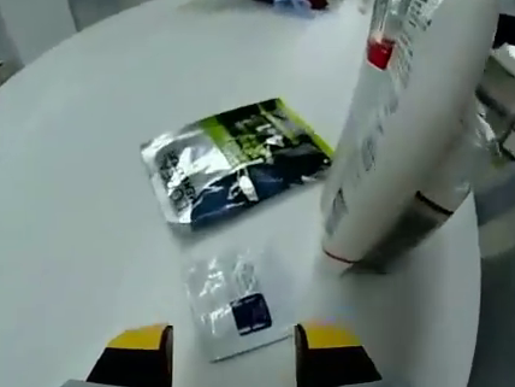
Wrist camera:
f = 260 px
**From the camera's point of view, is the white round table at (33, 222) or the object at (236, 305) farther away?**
the white round table

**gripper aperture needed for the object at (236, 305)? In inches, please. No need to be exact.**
approximately 1 in

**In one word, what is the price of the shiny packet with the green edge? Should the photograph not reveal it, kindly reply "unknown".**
Unknown

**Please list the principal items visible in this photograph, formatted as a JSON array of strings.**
["white table", "silver, green and dark blue packet", "small white sachet with a dark square", "white bottle", "gripper fingers with yellow tips"]

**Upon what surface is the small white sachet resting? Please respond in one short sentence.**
The small white sachet is resting on the white table.

